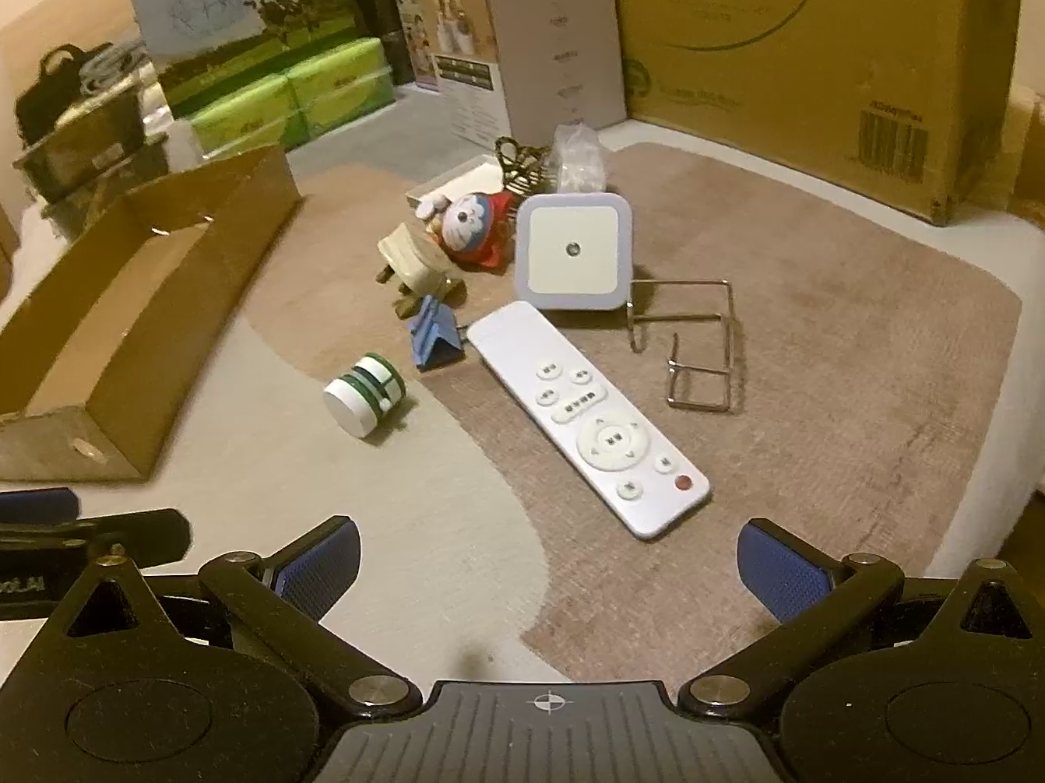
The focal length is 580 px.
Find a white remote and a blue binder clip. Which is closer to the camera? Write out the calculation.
White remote: pixel (589, 416), depth ≈ 25.5 cm
Blue binder clip: pixel (435, 335), depth ≈ 30.2 cm
Compare the depths: 25.5 < 30.2
Answer: white remote
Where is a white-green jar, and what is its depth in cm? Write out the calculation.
Pixel: (363, 394)
Endpoints: (336, 420), (398, 372)
Size in pixels = √((398 − 336)² + (420 − 372)²) = 78 px
Real size ≈ 3.9 cm
Distance = focal length × real size / size in pixels = 580 × 3.9 / 78 = 29.0 cm
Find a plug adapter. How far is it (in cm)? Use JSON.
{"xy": [412, 263], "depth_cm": 32.7}
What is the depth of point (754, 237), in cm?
35.7
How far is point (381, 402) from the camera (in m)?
0.27
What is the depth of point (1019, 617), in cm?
5.8
